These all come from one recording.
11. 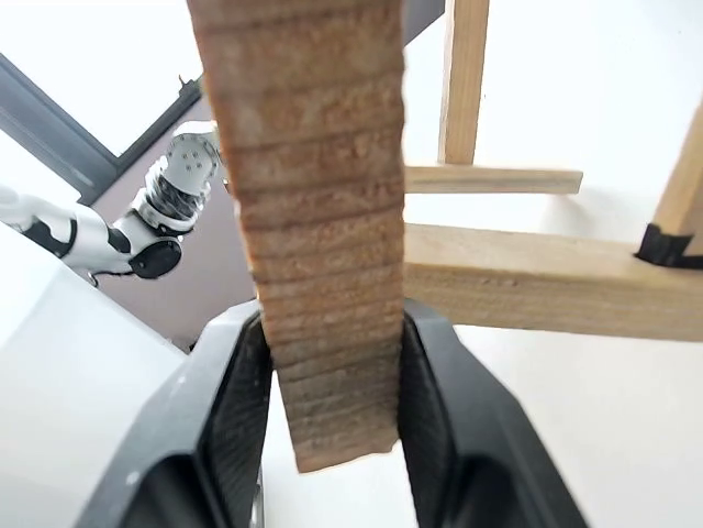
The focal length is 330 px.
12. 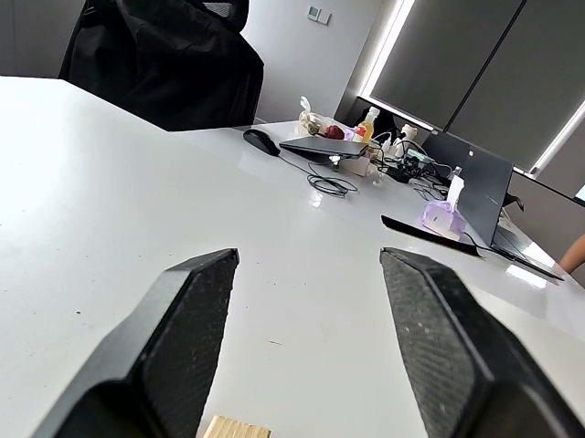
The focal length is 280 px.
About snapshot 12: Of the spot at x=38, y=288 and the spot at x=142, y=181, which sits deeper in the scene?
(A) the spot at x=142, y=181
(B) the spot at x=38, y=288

(A)

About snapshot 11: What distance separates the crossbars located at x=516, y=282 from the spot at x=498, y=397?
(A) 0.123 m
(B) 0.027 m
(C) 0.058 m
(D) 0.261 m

(C)

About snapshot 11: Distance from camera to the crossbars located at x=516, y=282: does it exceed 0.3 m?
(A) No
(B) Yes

(A)

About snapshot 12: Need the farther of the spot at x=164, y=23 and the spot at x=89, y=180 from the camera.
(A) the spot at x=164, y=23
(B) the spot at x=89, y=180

(A)

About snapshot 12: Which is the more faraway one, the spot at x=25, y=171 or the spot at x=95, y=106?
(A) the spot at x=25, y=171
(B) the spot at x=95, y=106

(B)

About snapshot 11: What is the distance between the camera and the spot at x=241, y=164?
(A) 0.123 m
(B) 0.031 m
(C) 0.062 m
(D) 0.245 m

(C)

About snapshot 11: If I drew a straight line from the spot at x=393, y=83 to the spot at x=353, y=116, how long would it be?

0.009 m.

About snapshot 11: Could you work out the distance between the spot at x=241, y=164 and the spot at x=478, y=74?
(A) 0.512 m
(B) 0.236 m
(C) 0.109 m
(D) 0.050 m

(B)

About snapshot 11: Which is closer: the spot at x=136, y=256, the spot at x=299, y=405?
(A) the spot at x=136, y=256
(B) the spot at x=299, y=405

(B)

